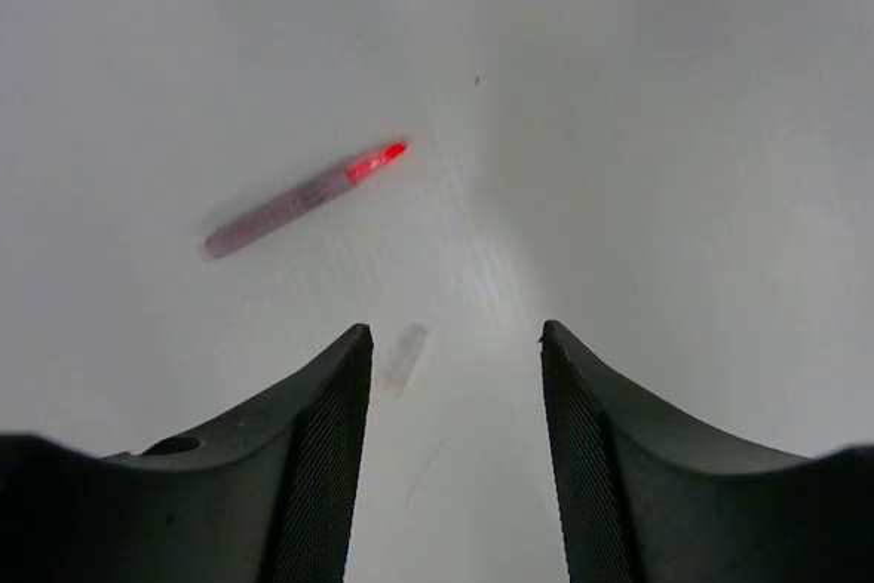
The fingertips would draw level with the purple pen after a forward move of 4 inches.
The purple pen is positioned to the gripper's left.
